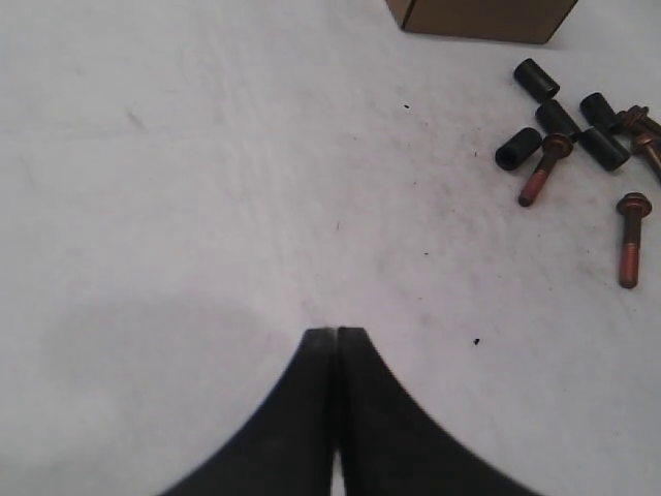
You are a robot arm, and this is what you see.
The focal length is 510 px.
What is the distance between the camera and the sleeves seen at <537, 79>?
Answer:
about 39.1 centimetres
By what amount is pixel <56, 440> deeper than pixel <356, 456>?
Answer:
about 10.3 centimetres
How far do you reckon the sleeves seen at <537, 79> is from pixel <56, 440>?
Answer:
about 37.8 centimetres
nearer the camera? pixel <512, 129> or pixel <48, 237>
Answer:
pixel <48, 237>
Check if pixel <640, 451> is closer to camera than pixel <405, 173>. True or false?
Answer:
true
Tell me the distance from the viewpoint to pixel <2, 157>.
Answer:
about 23.5 centimetres
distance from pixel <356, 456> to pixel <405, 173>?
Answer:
about 24.7 centimetres
